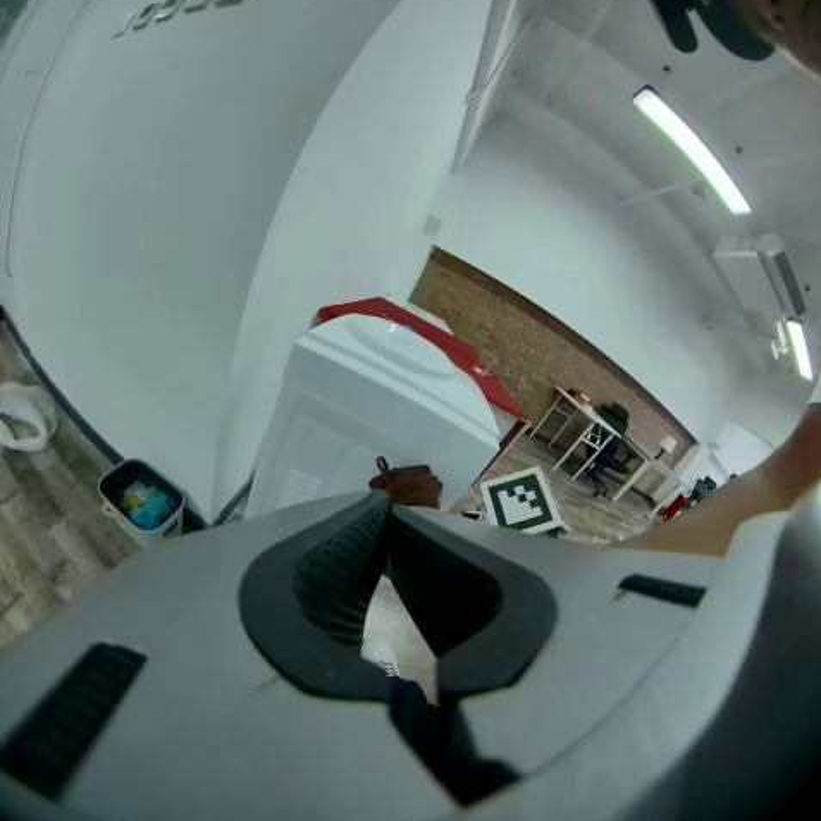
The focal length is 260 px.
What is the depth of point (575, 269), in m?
2.307
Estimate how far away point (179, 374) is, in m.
0.472
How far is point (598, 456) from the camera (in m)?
2.773
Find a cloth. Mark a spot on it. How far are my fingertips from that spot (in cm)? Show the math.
Where the fingertips would meet: at (402, 502), depth: about 11.0 cm
Cloth: at (412, 486), depth: about 30.9 cm
Ahead = object depth - fingertip depth = 30.9 - 11.0 = 19.9 cm
Right of the fingertips: about 2.6 cm
Down from the fingertips: about 7.5 cm
Total distance = sqrt(ahead^2 + right^2 + down^2) = sqrt(19.9^2 + 2.6^2 + 7.5^2) = 21.4 cm
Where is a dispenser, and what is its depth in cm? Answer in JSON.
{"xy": [351, 403], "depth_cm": 29.3}
